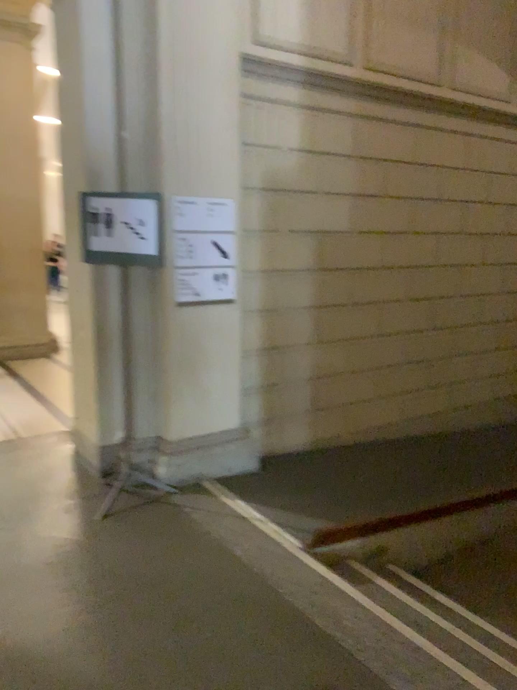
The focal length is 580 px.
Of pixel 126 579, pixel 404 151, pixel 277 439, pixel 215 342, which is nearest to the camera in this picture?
pixel 126 579

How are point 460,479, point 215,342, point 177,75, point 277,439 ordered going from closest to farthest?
1. point 177,75
2. point 215,342
3. point 460,479
4. point 277,439

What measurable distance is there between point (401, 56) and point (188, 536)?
3.97 m

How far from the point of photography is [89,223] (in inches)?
132

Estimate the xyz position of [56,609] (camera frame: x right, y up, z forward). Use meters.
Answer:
(-0.86, -1.13, 2.45)

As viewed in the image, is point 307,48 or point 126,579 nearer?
point 126,579

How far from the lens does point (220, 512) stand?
10.9ft

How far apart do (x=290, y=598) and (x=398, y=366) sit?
281 centimetres

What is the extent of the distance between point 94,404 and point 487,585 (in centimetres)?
270

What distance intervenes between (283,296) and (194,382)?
3.22 ft

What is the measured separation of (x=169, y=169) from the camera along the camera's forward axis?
3.46 m

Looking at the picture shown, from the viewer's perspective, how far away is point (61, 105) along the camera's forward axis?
371 cm

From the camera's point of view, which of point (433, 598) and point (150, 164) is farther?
point (150, 164)

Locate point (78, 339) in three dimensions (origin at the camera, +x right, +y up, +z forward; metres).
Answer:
(-1.25, 0.02, 3.95)

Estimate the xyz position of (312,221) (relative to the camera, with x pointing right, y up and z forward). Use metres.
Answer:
(0.40, 0.91, 4.32)

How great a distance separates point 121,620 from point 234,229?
242cm

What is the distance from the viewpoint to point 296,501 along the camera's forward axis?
3533mm

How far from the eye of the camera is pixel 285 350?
4.35 m

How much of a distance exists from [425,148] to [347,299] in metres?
1.47

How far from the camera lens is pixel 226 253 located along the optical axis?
375cm

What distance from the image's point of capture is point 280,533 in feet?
10.1

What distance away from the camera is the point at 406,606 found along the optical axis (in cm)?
271
